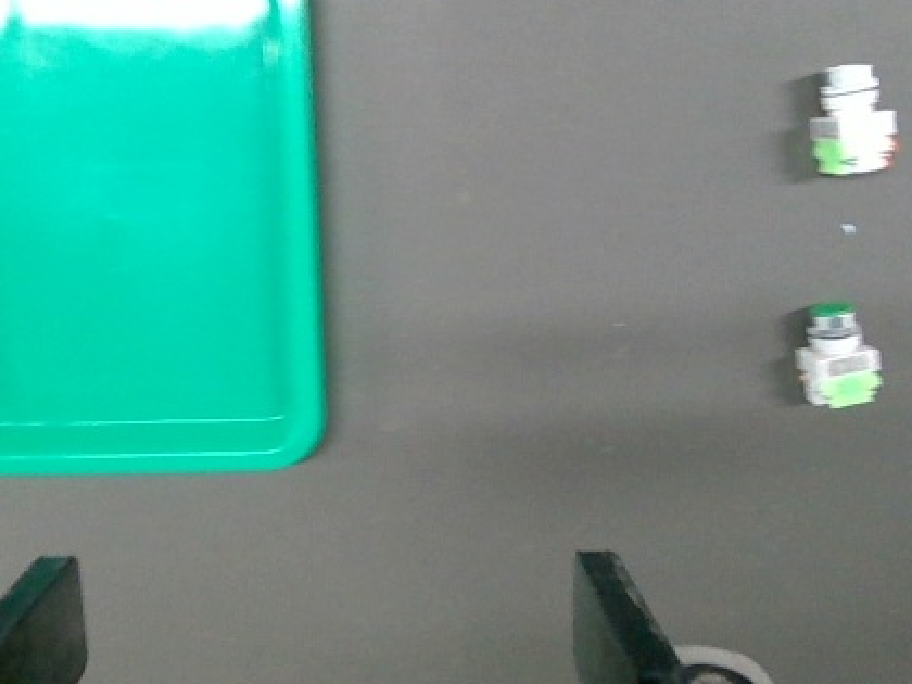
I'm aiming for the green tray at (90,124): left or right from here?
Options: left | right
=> left
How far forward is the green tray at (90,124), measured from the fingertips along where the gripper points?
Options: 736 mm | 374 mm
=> 374 mm
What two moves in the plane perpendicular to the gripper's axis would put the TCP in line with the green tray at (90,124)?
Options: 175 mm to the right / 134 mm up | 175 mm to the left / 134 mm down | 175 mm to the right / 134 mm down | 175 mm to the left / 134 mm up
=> 175 mm to the left / 134 mm up
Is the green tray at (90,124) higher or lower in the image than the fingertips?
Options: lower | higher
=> higher
